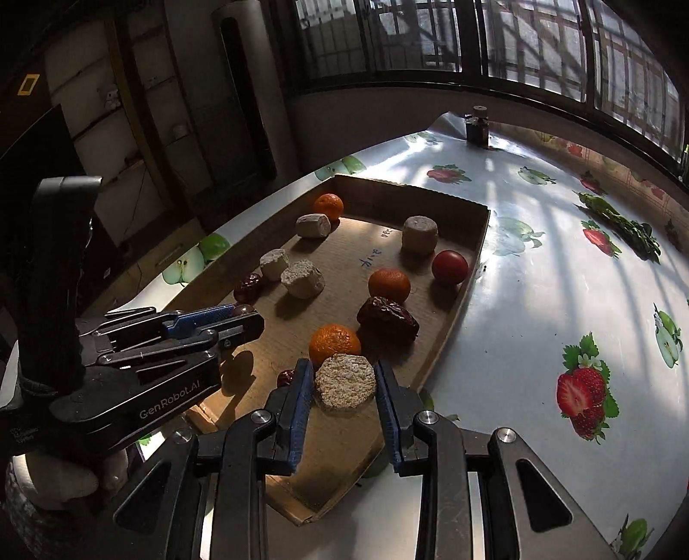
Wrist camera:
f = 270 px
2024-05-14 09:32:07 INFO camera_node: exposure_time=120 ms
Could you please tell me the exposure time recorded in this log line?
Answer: The recorded exposure time is 120 ms.
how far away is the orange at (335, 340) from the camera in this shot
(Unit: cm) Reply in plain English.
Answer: Approximately 16.0 cm.
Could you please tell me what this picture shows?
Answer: A gripper is holding a round, pale, rough-textured item above a shallow cardboard tray of small orange, red, whitish and dark items, on a table with a fruit-patterned cover.
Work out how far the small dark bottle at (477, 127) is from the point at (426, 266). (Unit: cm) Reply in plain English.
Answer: About 47.0 cm apart.
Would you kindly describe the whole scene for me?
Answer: A shallow cardboard tray with orange fruits, pale chunks and dark reddish items sits on a table covered in a shiny, fruit-printed cloth. Black gripper jaws hold a round, pale piece in the foreground, and another gripper labelled GenRobot.AI reaches in from the left. Behind the table are barred windows letting in light, a small dark bottle and some leafy greens, while the left side of the room is dim.
